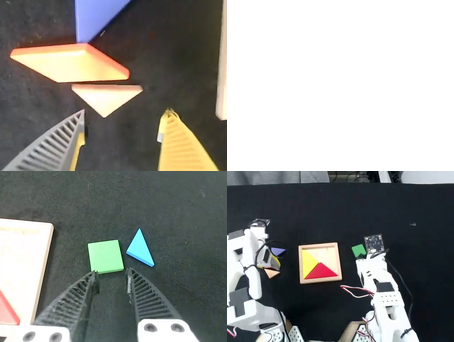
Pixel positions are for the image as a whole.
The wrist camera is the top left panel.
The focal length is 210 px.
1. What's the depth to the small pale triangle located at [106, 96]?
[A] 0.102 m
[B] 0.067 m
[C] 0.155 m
C
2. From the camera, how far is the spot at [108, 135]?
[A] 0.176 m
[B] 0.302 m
A
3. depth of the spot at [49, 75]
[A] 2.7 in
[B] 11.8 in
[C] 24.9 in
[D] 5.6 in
D
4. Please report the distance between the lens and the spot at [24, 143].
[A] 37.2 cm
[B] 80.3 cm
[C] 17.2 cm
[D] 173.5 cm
C
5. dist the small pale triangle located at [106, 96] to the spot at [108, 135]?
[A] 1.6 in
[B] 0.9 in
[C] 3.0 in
A
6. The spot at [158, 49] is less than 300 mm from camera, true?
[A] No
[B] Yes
B
